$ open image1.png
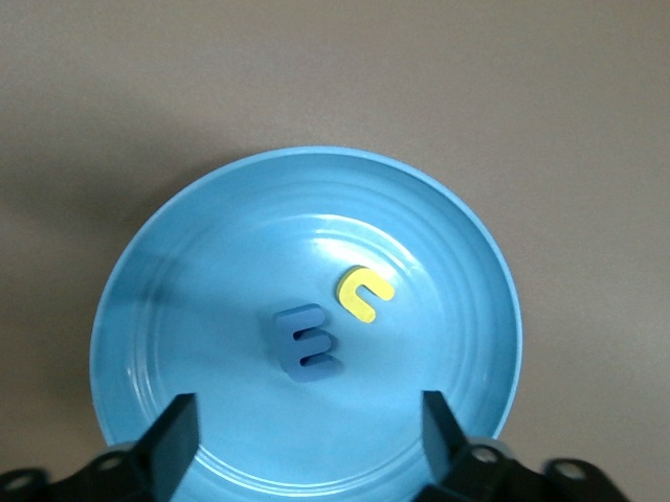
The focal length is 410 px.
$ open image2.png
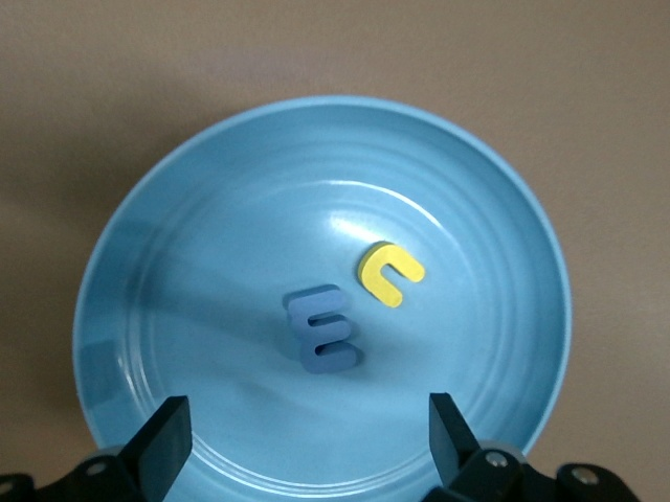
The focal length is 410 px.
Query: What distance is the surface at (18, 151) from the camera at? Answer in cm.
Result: 15.2 centimeters
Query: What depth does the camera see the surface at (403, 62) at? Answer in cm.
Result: 16.5 centimeters
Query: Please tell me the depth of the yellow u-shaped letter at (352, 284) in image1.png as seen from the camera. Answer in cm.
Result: 19.3 centimeters
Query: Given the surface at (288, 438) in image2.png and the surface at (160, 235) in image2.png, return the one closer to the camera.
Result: the surface at (160, 235) in image2.png
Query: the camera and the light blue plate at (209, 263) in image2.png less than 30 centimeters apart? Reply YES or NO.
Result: YES
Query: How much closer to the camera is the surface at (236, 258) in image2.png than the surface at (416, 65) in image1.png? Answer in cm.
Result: 2.8 centimeters
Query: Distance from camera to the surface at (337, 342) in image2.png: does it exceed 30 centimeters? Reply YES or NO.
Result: NO
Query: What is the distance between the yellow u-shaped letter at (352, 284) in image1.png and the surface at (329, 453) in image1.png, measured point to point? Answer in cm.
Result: 9.3 centimeters
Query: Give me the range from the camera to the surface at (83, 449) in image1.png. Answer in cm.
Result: 19.8 centimeters
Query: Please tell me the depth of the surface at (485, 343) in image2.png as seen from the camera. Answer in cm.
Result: 18.7 centimeters
